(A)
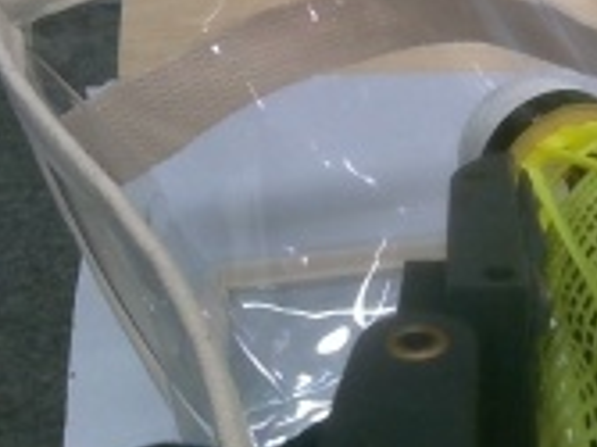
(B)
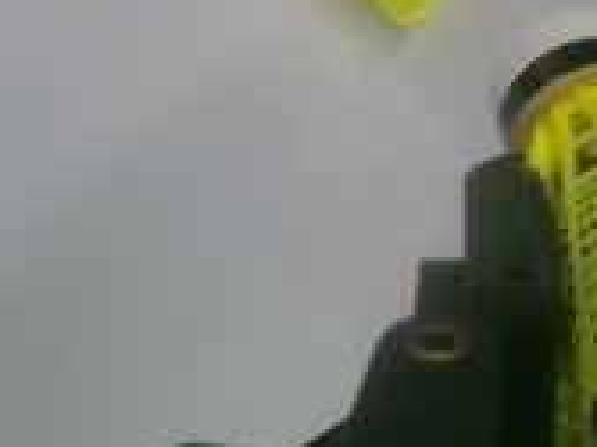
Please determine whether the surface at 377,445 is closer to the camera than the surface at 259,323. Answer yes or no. yes
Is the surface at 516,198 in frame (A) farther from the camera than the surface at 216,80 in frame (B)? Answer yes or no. no
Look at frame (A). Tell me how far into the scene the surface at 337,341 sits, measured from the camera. ~11.9 inches
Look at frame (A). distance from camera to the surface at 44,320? ~41.7 inches
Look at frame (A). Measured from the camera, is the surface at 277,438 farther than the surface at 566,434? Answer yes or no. yes
